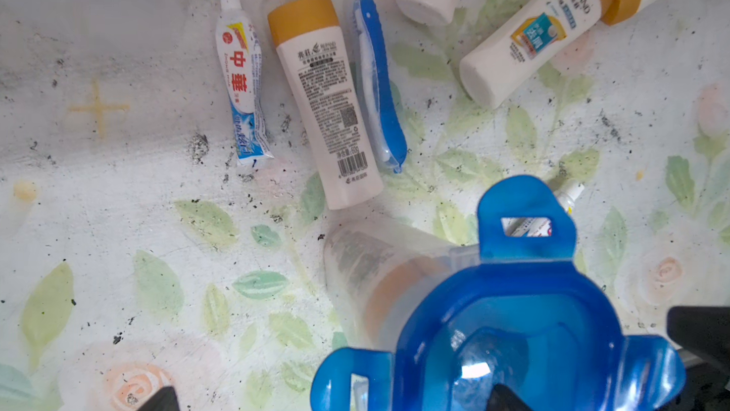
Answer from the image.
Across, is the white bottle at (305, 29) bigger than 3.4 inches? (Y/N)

N

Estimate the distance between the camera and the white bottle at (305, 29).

7.8 inches

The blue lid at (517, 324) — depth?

4.1 inches

